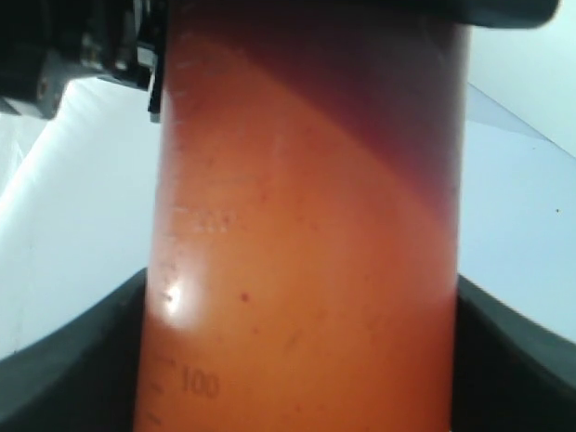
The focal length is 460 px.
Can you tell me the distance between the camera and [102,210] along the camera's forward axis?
38.6cm

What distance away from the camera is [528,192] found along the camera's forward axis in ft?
1.634

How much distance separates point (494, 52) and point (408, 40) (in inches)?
16.16

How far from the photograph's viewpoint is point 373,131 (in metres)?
0.079

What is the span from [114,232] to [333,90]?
0.361 m

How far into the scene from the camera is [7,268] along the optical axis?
0.368 m

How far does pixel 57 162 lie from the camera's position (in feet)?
1.158

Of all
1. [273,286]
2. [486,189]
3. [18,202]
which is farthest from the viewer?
[486,189]

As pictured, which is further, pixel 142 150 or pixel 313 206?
pixel 142 150

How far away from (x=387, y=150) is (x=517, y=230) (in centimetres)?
46.8

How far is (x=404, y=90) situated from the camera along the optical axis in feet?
0.265

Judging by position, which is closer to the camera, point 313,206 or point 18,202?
point 313,206

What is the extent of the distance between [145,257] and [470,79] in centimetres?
38.4

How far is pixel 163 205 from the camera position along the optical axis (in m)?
0.089

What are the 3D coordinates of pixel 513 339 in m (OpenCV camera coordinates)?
(0.039, 0.021, 0.081)

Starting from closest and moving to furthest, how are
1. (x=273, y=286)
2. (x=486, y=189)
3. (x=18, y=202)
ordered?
(x=273, y=286) < (x=18, y=202) < (x=486, y=189)

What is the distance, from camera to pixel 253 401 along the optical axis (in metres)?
0.079

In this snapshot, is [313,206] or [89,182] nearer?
[313,206]

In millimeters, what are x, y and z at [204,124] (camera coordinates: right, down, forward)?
(-15, -16, 82)

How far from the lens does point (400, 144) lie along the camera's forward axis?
8.1 centimetres

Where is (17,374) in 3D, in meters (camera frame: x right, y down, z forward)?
(-0.041, 0.024, 0.071)

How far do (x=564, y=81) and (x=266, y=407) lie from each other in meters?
0.443
